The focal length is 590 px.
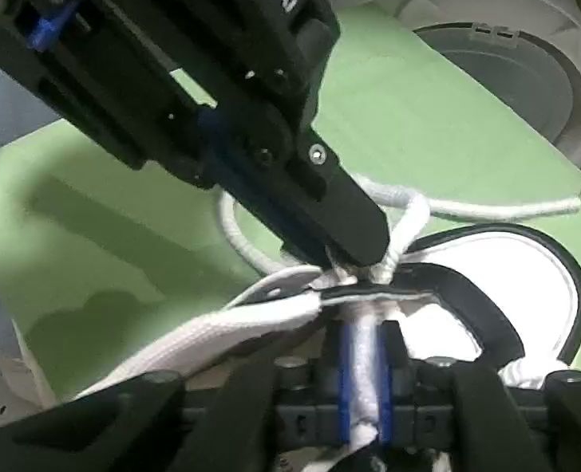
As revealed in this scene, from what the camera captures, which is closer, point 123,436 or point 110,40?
point 123,436

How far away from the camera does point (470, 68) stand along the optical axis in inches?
17.77

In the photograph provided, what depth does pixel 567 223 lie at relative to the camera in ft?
1.01

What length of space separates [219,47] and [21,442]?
3.16 inches

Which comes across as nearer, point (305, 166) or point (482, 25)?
point (305, 166)

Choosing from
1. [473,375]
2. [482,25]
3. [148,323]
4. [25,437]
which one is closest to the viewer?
[25,437]

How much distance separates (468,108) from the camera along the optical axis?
0.35 metres

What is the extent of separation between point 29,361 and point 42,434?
19.7 centimetres

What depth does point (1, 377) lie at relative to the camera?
538 mm

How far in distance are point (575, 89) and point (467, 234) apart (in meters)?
0.33

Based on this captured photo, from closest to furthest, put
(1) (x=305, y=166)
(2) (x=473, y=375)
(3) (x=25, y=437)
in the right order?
(3) (x=25, y=437), (2) (x=473, y=375), (1) (x=305, y=166)

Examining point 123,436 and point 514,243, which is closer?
point 123,436

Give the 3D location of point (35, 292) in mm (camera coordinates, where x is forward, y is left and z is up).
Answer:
(256, 118, -27)

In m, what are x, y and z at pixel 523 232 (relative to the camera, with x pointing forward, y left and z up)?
(0.214, -0.089, 0.001)

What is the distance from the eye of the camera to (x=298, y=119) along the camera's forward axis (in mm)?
126

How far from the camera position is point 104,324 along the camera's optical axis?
0.826ft

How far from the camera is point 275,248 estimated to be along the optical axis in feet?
0.93

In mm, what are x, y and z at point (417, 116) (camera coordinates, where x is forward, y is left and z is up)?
(343, -75, 71)

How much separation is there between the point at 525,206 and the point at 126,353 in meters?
0.22

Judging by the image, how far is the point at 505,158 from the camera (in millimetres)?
330

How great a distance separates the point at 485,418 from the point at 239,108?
0.08m

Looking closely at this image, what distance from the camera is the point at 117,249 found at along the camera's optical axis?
0.896 feet

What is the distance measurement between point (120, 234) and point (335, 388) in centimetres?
19.8
